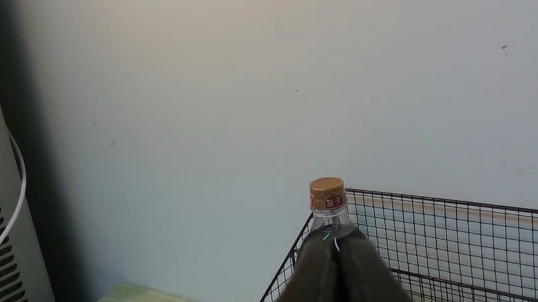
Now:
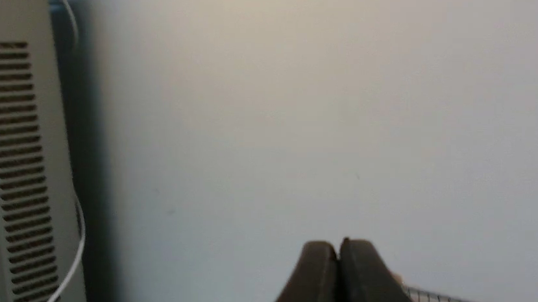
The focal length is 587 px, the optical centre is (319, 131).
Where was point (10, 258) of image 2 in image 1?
out of view
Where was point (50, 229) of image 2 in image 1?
out of view
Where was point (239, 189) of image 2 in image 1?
[177, 119]
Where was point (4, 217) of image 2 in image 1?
out of view
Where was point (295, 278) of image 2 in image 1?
on the gripper
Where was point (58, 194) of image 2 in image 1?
out of view
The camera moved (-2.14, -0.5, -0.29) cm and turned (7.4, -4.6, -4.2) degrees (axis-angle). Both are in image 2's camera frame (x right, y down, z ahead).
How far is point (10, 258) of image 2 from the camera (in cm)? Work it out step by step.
Same point in image 1: out of view, so can't triangulate
Depth by eye ≈ 101.5 cm
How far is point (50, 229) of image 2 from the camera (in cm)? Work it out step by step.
Same point in image 1: out of view, so can't triangulate
Depth by eye ≈ 107.4 cm
